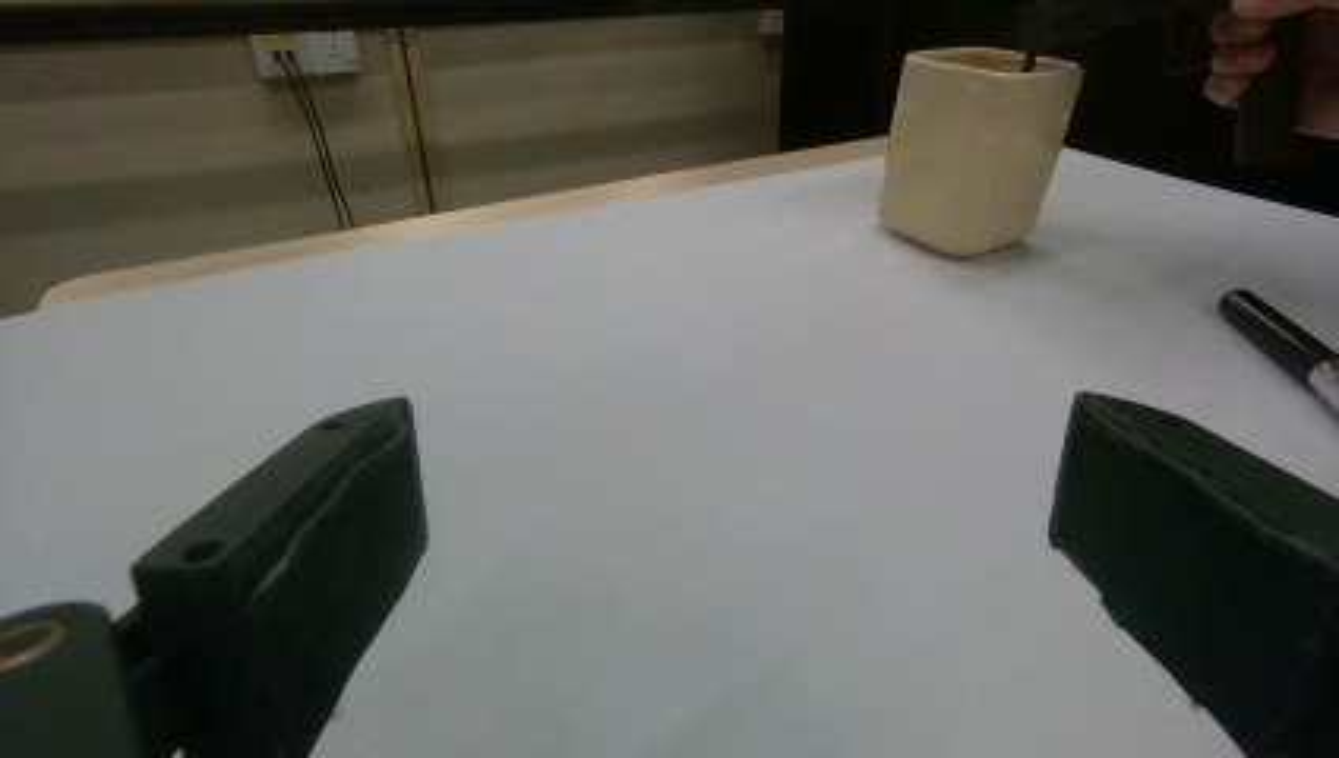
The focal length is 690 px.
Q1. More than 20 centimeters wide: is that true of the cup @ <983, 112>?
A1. nope

